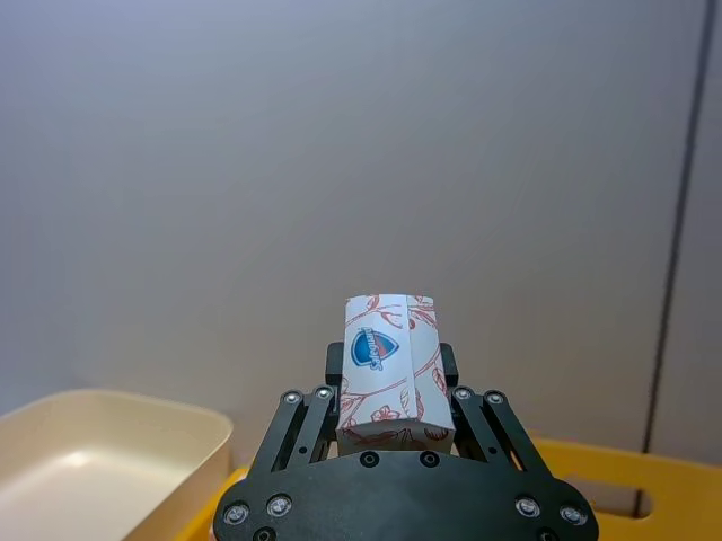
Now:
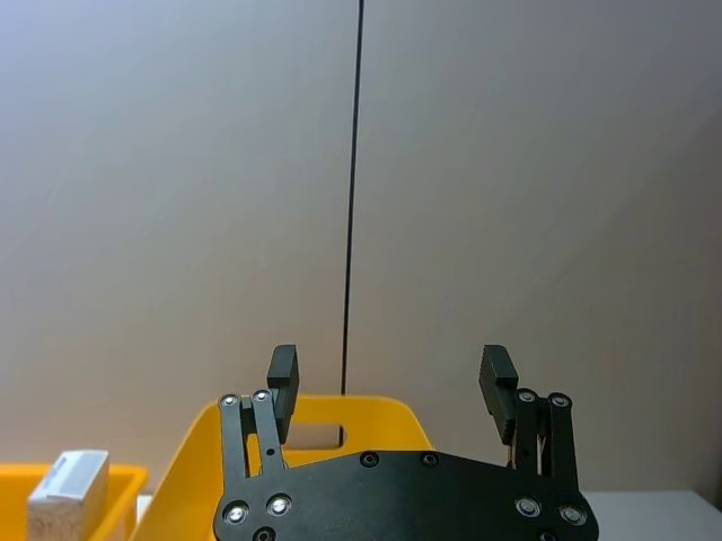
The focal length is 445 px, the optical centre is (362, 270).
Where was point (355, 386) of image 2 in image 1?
[665, 444]
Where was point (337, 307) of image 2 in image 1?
[649, 345]
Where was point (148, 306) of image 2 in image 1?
hidden
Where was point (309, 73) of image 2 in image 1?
[637, 56]
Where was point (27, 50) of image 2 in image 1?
[323, 67]
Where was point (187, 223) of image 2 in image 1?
[471, 240]
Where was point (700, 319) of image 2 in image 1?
out of view
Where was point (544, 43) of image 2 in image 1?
out of view
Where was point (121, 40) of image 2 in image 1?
[413, 43]
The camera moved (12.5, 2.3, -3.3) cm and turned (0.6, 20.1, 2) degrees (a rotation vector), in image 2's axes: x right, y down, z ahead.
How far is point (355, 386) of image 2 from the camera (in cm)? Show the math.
Same point in image 1: (665, 444)
Lens distortion: small
Without the rotation = (665, 444) rotated by (-0.6, -20.1, -2) degrees = (480, 416)
Disparity in x = 480 - 355 = 125 px
Pixels from centre = 480 - 362 = 118 px
Depth = (focal length * move right - pixels from centre * move ahead) / disparity = (445 * 12.5 - 118 * (-3.3)) / 125 = (5562.5 - (-389.4)) / 125 = 5951.9 / 125 = 47.6 cm
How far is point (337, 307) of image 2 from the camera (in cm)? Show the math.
Same point in image 1: (649, 345)
Lens distortion: small
Without the rotation = (649, 345) rotated by (-0.6, -20.1, -2) degrees = (465, 333)
Disparity in x = 465 - 337 = 128 px
Pixels from centre = 465 - 362 = 103 px
Depth = (focal length * move right - pixels from centre * move ahead) / disparity = (445 * 12.5 - 103 * (-3.3)) / 128 = (5562.5 - (-339.9)) / 128 = 5902.4 / 128 = 46.1 cm
